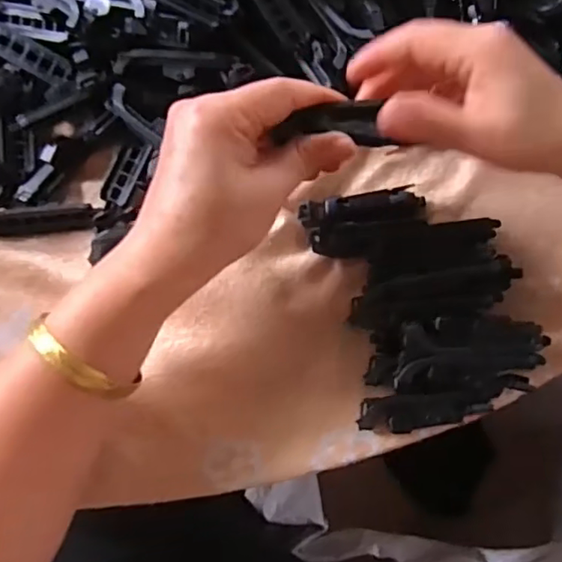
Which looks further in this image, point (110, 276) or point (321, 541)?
point (321, 541)

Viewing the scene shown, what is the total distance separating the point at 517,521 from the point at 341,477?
0.252m

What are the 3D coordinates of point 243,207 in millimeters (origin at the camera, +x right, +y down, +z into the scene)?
(-13, -34, 256)

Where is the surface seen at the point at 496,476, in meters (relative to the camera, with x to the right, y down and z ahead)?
(0.294, 0.258, 0.724)

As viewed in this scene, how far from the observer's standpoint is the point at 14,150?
0.380 m

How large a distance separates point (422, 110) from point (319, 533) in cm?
44.8

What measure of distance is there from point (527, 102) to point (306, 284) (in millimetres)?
161

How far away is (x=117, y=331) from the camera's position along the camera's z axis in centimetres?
27.0

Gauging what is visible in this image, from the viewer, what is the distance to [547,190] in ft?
1.049

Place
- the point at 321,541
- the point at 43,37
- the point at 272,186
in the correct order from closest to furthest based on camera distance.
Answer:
1. the point at 272,186
2. the point at 43,37
3. the point at 321,541

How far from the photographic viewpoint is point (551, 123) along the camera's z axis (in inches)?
9.06

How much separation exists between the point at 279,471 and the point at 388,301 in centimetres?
10.6

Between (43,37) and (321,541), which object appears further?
(321,541)

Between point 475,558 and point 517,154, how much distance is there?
17.40 inches

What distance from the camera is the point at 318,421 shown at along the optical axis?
1.037 feet

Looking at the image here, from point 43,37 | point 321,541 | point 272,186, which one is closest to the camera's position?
point 272,186

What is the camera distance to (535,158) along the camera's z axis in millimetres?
235

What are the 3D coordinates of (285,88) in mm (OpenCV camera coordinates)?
(5, -90, 256)

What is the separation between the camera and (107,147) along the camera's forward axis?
0.377m

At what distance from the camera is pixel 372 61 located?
0.872ft

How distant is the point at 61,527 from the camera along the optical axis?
12.28 inches
